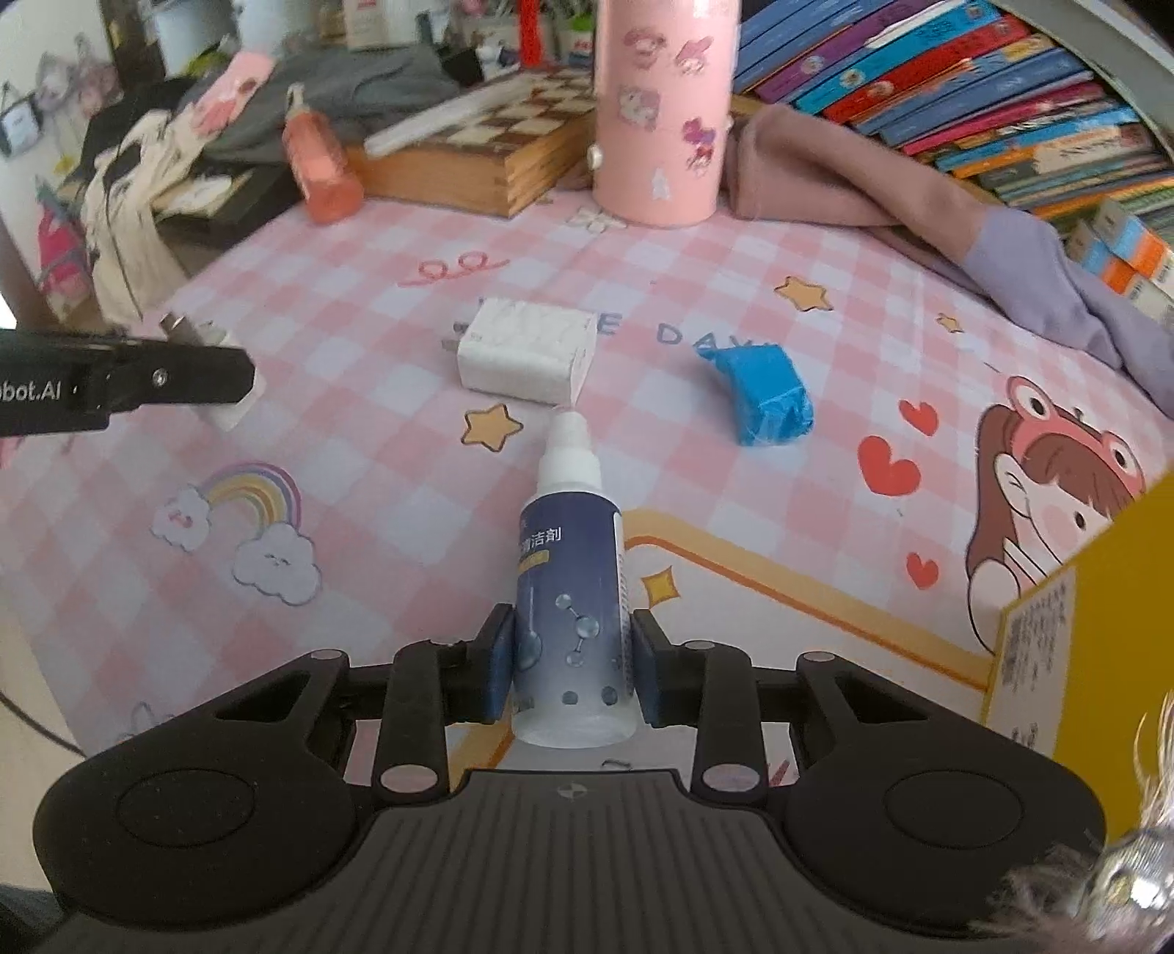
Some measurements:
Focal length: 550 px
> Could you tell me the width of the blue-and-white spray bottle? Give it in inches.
~1.0 inches
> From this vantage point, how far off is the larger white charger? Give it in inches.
~8.4 inches
